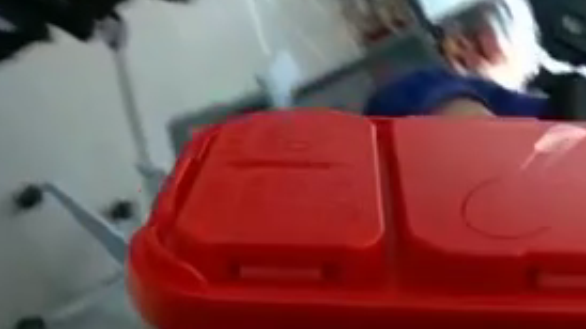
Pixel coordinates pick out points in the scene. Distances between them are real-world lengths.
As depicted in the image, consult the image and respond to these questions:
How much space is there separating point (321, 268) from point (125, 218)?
7.451ft

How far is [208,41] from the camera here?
145.55 inches

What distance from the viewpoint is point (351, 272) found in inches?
2.49

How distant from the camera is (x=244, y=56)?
4077 mm

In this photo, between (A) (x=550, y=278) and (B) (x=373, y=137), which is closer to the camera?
(A) (x=550, y=278)

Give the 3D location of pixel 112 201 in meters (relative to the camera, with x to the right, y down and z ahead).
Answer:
(-0.574, 0.124, 2.279)

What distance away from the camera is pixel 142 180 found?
249.5 centimetres

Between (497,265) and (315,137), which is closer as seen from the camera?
(497,265)

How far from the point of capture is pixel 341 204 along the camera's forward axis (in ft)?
0.230

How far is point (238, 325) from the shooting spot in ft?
0.208

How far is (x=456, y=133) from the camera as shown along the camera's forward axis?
85 mm

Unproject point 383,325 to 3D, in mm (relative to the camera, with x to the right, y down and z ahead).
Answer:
(8, 15, 62)

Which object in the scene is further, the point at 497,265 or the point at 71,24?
the point at 71,24

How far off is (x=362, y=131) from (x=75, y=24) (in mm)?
741

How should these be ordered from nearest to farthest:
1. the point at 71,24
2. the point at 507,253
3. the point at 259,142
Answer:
1. the point at 507,253
2. the point at 259,142
3. the point at 71,24

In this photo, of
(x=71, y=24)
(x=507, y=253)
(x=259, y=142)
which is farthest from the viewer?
(x=71, y=24)

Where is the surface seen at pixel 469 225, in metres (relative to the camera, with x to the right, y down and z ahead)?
(0.017, 0.006, 0.066)

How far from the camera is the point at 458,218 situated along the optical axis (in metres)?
0.067

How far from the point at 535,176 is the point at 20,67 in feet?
7.458

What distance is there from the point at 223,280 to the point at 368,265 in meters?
0.014

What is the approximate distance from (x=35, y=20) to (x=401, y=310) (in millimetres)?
748

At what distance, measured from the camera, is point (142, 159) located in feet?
8.422

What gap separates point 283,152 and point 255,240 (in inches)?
0.76
